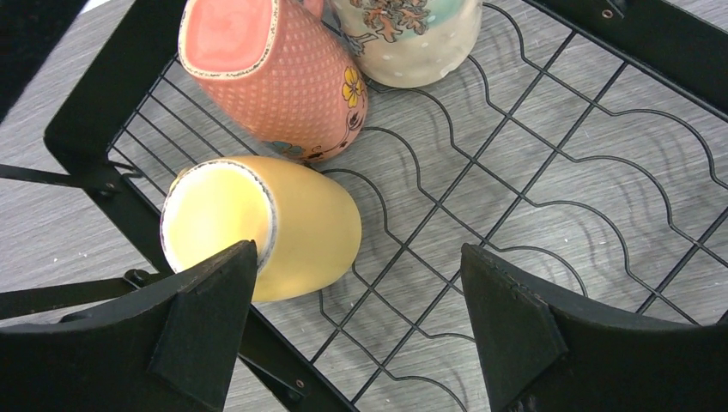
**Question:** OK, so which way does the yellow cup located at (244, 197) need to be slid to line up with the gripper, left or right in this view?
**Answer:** right

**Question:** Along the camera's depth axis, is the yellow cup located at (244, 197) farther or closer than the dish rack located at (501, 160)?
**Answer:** closer

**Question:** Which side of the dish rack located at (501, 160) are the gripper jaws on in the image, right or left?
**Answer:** left

